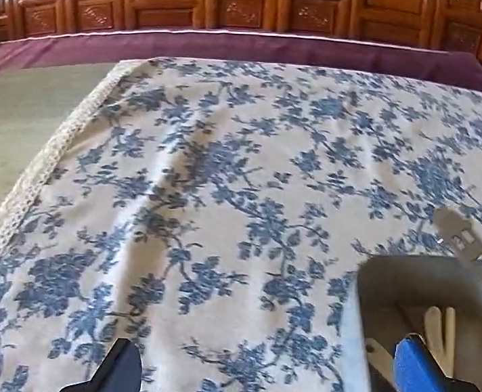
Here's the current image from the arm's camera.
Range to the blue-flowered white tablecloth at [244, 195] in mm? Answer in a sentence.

The depth of the blue-flowered white tablecloth at [244, 195] is 373 millimeters.

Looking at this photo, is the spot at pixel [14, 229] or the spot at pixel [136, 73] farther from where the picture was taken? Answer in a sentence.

Looking at the spot at pixel [14, 229] and the spot at pixel [136, 73], the one further back is the spot at pixel [136, 73].

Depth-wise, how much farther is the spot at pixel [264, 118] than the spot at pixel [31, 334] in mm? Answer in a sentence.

The spot at pixel [264, 118] is more remote from the camera than the spot at pixel [31, 334] by 243 millimeters.

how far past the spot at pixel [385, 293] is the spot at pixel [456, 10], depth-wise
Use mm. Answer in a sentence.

Seen from the camera, the spot at pixel [456, 10] lies further off than the spot at pixel [385, 293] by about 844 millimeters.

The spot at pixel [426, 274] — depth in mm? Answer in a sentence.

The estimated depth of the spot at pixel [426, 274] from the camera is 256 millimeters.

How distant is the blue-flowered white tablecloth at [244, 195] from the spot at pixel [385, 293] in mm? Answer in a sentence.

The direct distance between the spot at pixel [385, 293] and the blue-flowered white tablecloth at [244, 195] works out to 159 millimeters.

